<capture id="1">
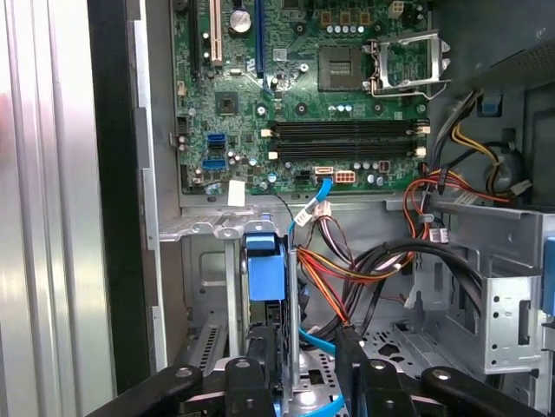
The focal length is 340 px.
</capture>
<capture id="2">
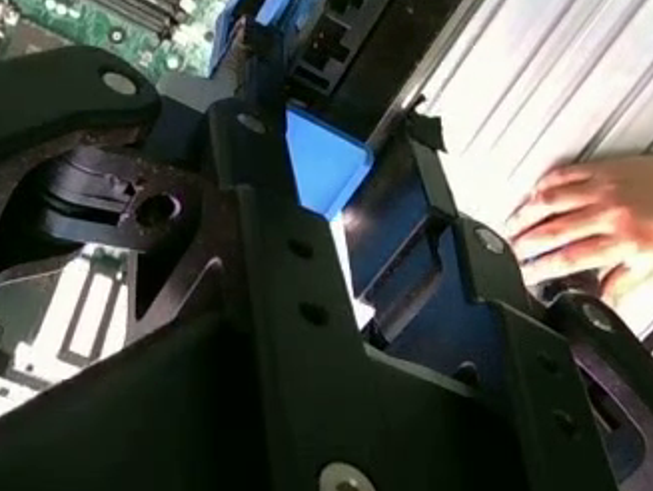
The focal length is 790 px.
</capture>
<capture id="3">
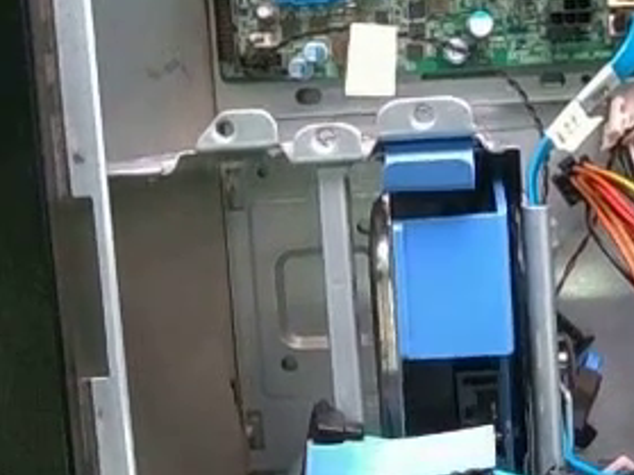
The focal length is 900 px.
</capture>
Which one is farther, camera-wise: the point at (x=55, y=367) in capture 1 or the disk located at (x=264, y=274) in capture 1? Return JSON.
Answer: {"estimate": "point at (x=55, y=367) in capture 1"}
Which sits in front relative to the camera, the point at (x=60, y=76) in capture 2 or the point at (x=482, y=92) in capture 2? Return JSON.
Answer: {"estimate": "point at (x=60, y=76) in capture 2"}
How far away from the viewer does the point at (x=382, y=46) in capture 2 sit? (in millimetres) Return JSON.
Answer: {"estimate_mm": 142}
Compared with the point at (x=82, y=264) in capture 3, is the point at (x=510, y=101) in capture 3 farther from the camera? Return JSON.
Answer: {"estimate": true}
